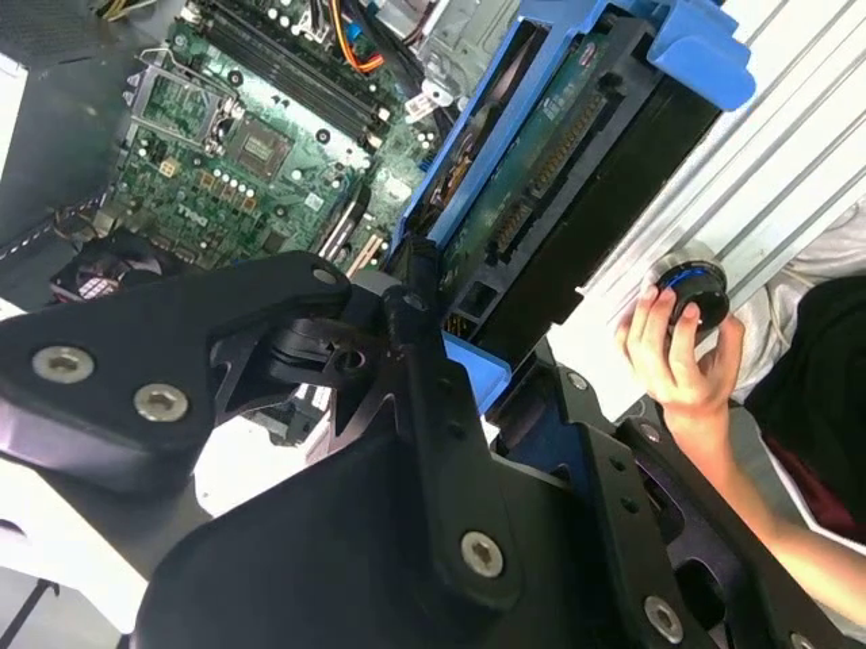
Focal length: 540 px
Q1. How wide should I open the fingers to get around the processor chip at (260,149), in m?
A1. 0.041 metres

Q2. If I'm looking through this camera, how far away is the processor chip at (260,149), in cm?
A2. 42.3 centimetres

